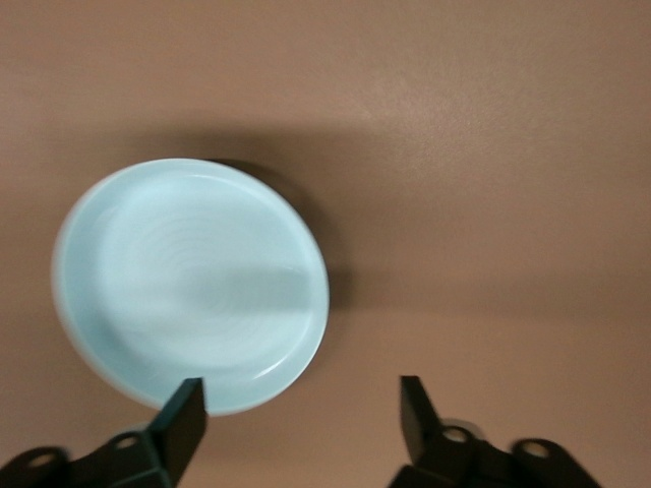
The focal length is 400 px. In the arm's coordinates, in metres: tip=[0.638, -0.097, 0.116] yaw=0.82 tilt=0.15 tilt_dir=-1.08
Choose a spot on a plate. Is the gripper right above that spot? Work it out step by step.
Plate: at (188, 271)
Where the gripper would land: (317, 297)
Error right in the picture ≈ -0.087 m
Error up in the picture ≈ 0.016 m
Picture right, in the arm's axes = (cos(yaw), sin(yaw)) = (cos(0.82), sin(0.82)) = (0.682, 0.731)
Picture up, in the arm's axes = (-sin(yaw), cos(yaw)) = (-0.731, 0.682)
Move = error right × picture right + error up × picture up = -0.087 × (0.682, 0.731) + 0.016 × (-0.731, 0.682) = (-0.071, -0.053) m
Goal = tip + move = (0.638, -0.097) + (-0.071, -0.053) = (0.567, -0.150) m
Length of the move = √((-0.071)² + (-0.053)²) = 0.089 m
Lined up (within 0.02 m)? 0.089 ≥ 0.02, so no
